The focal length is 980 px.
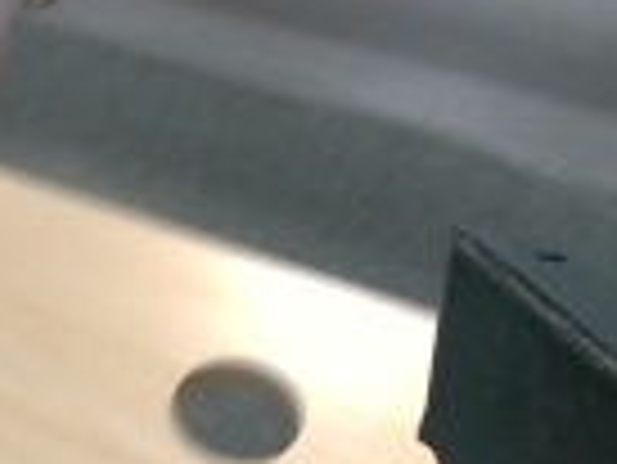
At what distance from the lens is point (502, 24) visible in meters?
1.974

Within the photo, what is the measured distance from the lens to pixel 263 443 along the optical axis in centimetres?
37.4

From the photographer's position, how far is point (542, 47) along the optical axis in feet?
6.352

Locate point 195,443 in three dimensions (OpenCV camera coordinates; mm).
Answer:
(-43, 79, 368)

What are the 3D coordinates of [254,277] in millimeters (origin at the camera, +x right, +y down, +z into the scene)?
(-25, 20, 440)

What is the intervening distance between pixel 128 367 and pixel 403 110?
136.0cm

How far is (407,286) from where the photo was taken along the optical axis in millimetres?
1390

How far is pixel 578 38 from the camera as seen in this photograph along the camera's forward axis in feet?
6.508

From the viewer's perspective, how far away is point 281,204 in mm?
1473

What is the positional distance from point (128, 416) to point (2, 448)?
0.163 feet

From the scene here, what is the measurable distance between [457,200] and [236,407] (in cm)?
119.4

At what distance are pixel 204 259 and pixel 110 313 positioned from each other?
5.5 centimetres

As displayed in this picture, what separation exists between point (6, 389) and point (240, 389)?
0.303ft

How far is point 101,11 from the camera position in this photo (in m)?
1.807

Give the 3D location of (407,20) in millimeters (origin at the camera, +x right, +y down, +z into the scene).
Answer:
(175, -401, 1944)

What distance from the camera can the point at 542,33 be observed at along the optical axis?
1975 millimetres

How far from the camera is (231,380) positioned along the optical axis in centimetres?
39.5
